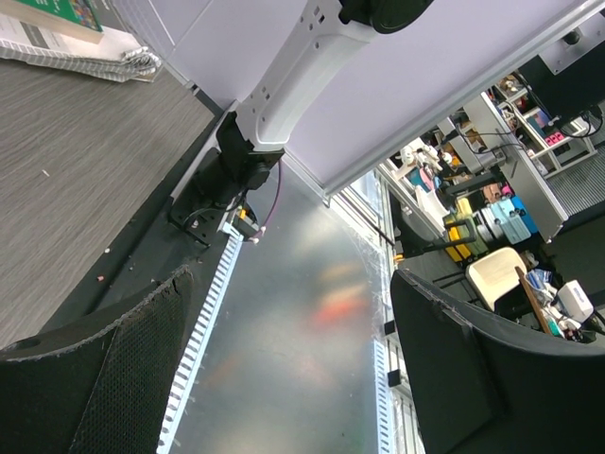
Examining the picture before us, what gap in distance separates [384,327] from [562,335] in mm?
2236

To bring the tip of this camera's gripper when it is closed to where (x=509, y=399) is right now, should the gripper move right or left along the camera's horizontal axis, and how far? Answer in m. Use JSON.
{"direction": "right", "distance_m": 0.040}

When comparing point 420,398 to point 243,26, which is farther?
point 243,26

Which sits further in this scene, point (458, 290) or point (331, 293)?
point (458, 290)

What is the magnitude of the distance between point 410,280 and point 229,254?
0.45 metres

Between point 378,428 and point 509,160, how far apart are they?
26.88 inches

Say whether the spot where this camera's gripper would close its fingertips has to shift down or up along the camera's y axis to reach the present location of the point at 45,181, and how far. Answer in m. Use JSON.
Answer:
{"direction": "up", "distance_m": 0.069}

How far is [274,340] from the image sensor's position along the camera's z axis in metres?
0.53

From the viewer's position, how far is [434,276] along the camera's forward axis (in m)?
3.88

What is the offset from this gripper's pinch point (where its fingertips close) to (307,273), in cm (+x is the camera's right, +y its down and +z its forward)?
(1.1, 6.3, 52.5)

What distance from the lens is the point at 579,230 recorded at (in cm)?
399.9

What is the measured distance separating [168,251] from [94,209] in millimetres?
97

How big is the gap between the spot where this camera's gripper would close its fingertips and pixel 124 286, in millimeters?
318

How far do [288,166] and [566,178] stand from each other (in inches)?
186.35

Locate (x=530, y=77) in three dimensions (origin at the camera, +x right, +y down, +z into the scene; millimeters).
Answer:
(501, -334, 808)

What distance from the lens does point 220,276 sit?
0.51 meters

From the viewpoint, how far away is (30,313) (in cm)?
32.1

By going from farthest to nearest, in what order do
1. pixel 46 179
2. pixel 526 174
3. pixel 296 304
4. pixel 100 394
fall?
pixel 526 174 → pixel 296 304 → pixel 46 179 → pixel 100 394

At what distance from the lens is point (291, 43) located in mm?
382

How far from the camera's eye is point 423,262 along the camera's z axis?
386.9cm

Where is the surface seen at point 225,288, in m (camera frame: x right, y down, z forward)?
(-0.106, 0.082, 0.506)

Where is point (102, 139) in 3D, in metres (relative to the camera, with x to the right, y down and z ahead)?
(-0.260, -0.115, 0.476)

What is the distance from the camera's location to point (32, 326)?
317 mm

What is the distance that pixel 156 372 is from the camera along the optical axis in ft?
0.34

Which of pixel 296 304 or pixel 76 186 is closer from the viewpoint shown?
pixel 76 186

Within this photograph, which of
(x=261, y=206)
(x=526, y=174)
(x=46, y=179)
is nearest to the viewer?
(x=46, y=179)

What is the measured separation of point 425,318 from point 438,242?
5.970ft
